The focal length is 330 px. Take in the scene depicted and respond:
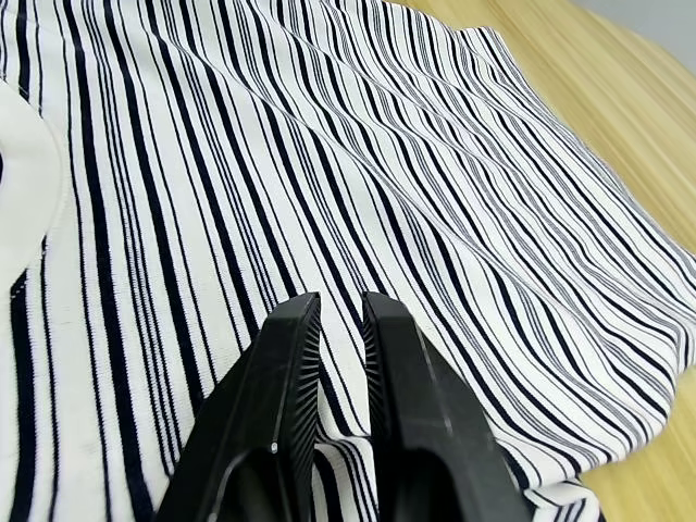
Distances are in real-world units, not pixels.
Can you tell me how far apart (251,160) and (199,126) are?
0.104ft

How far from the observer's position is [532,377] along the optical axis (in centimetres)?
14.5

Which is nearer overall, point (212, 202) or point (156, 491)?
point (156, 491)

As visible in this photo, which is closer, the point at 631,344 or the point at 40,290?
the point at 40,290

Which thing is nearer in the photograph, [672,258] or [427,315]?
[427,315]

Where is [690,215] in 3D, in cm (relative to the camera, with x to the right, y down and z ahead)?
(31.4, -5.9, 29.8)

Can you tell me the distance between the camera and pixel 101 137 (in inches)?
5.69

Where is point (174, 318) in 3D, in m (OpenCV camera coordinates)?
(-0.061, 0.014, 0.116)

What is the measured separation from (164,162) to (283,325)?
11.8cm

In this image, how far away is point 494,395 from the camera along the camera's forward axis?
0.137 metres

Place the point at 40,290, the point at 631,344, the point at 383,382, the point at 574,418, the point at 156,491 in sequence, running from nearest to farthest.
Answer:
the point at 383,382, the point at 156,491, the point at 40,290, the point at 574,418, the point at 631,344

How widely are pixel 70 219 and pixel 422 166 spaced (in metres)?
0.182

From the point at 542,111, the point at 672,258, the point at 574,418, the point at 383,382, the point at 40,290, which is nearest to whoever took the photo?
the point at 383,382

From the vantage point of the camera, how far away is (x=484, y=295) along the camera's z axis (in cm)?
16.3

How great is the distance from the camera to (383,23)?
0.291 metres

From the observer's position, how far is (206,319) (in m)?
0.119

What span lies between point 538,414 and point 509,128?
0.236 m

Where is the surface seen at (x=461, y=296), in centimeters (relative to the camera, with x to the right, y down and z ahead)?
(5.5, 0.8, 15.9)

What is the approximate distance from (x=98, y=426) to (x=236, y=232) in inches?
3.24

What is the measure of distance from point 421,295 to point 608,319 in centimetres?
11.0

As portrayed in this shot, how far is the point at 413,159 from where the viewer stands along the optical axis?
21.3 cm

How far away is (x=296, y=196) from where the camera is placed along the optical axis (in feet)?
0.537

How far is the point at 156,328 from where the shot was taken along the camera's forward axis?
11.3 centimetres
